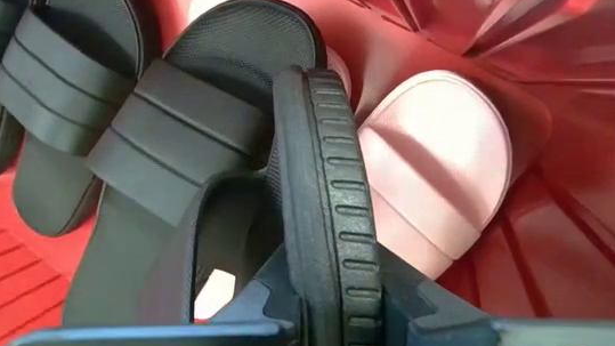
Which is farther out, the spot at pixel (53,59) or the spot at pixel (14,215)?
[A] the spot at pixel (53,59)
[B] the spot at pixel (14,215)
-> B
Tell me the distance from the viewpoint to the spot at pixel (138,267).
[A] 220 millimetres
[B] 960 millimetres
[C] 460 millimetres
-> A
Say whether the spot at pixel (266,133) is located less than 400 millimetres from the camera that shot this.
[A] Yes
[B] No
-> A
